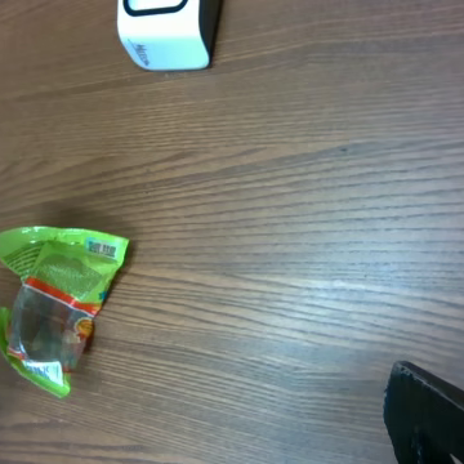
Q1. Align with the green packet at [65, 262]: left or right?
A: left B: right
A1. A

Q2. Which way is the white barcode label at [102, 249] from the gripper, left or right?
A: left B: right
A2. A

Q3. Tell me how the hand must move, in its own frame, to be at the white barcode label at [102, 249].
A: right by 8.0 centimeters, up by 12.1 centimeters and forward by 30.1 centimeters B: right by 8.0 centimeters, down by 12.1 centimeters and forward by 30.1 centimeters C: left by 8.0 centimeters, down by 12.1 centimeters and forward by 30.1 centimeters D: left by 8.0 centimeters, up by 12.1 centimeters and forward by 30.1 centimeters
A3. C

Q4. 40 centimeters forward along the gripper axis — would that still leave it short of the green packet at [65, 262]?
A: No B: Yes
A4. A

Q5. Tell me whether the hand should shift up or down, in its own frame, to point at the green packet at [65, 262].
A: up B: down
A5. B

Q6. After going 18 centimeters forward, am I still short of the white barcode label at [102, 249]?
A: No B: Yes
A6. B

